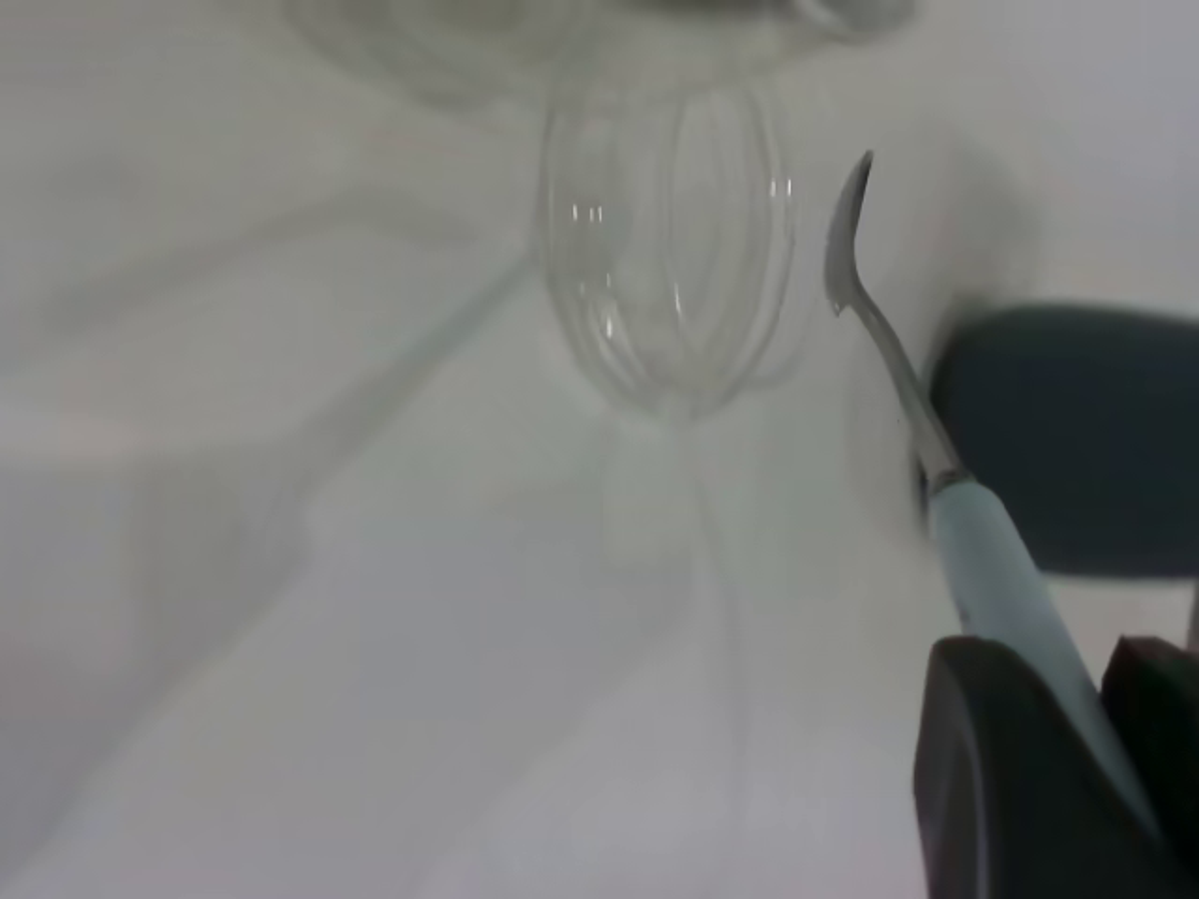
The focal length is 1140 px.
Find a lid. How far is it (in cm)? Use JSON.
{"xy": [664, 265], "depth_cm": 26.8}
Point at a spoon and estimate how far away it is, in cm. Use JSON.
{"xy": [900, 356], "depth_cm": 37.8}
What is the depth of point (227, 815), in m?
0.19
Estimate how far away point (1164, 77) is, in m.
0.60
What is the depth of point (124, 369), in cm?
17.0
